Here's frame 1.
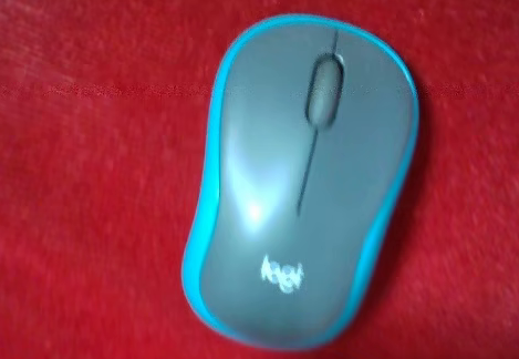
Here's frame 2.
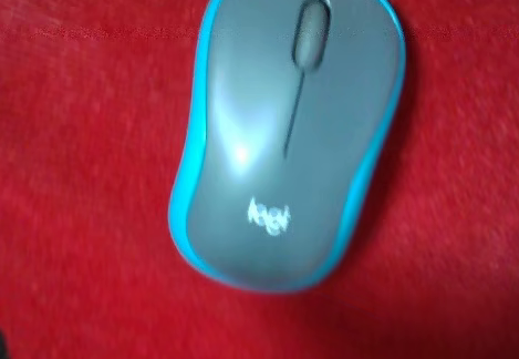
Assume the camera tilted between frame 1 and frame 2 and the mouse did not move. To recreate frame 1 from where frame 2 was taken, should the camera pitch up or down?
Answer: Up
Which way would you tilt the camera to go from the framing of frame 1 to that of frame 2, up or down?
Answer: Down
